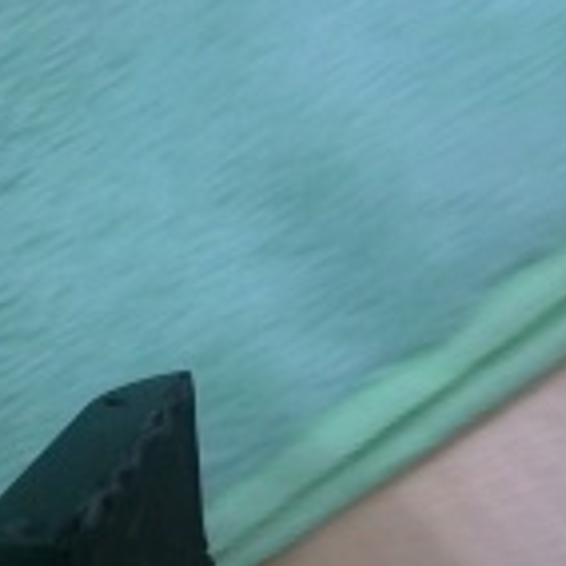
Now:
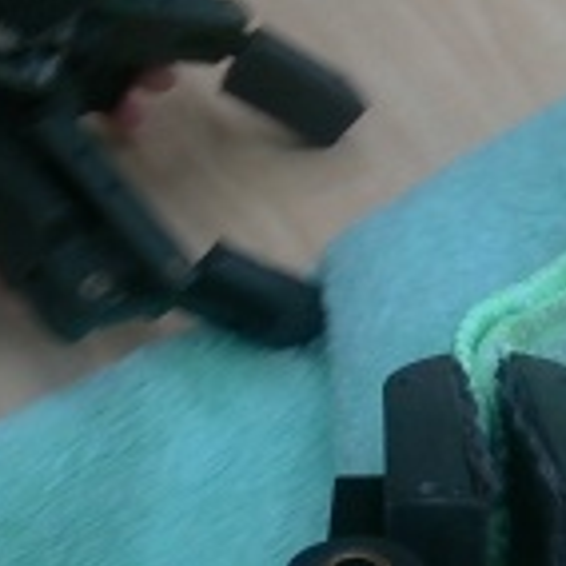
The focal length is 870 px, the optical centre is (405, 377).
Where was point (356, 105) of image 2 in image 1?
out of view
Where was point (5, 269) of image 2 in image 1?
out of view
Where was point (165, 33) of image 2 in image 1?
out of view
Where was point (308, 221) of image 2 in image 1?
out of view
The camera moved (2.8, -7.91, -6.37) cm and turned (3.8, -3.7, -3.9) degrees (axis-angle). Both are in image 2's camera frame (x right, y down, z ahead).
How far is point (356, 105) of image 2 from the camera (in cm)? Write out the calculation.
Same point in image 1: out of view, so can't triangulate
Depth ≈ 26.7 cm
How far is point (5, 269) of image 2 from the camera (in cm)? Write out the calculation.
Same point in image 1: out of view, so can't triangulate
Depth ≈ 19.8 cm
